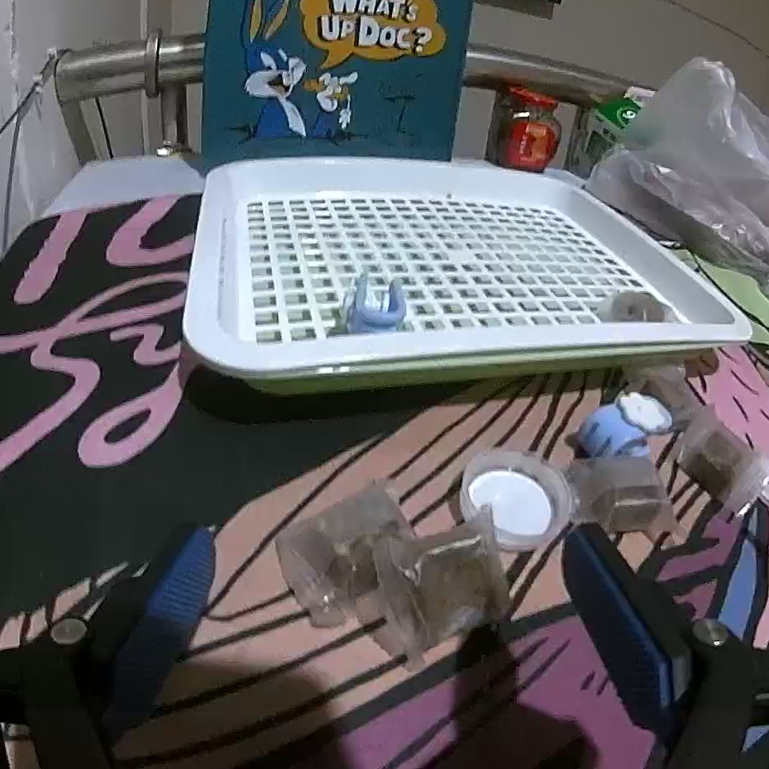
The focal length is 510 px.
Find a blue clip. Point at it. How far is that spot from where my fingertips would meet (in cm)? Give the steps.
Where the fingertips would meet: pixel (388, 520), depth ≈ 13.1 cm
Blue clip: pixel (360, 317), depth ≈ 21.6 cm
Forward = object depth - fingertip depth = 21.6 - 13.1 = 8.5 cm
Right of the fingertips ≈ -1.2 cm
Down from the fingertips ≈ -6.5 cm
Straight-line distance = √(forward² + right² + down²) = √(8.5² + (-1.2)² + (-6.5)²) = 10.8 cm
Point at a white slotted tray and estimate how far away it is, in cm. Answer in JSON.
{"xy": [508, 260], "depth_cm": 32.2}
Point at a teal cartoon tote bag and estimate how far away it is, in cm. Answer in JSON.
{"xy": [337, 14], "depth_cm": 38.9}
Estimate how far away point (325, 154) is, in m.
0.468
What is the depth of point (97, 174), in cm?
43.9
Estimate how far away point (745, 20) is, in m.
1.443
